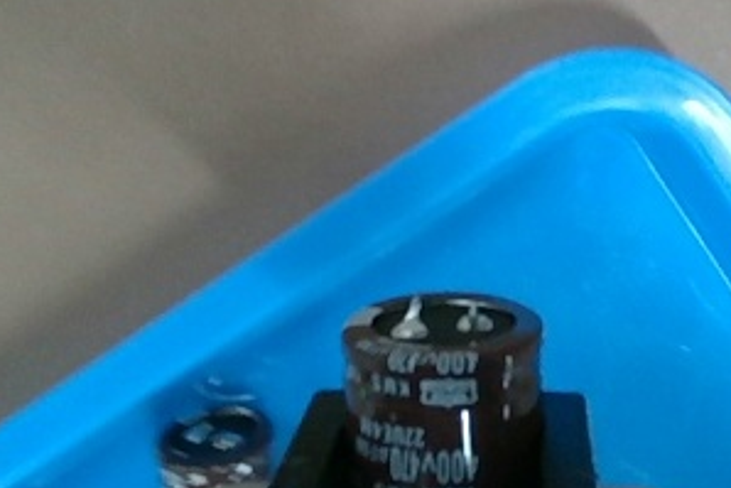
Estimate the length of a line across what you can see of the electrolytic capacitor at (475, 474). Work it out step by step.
True size ≈ 2.6 cm
Endpoints: (357, 477), (541, 473)
Apparent size = √((541 − 357)² + (477 − 473)²) = 184 px
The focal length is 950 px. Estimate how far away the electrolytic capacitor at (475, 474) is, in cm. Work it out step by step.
Distance = focal length × true size / apparent size = 950 × 2.6 / 184 = 13.4 cm
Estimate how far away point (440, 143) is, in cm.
20.9
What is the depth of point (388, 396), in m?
0.128
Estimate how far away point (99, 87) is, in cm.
23.9
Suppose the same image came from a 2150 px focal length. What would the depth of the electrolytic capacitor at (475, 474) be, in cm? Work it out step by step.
Distance = focal length × true size / apparent size = 2150 × 2.6 / 184 = 30.4 cm
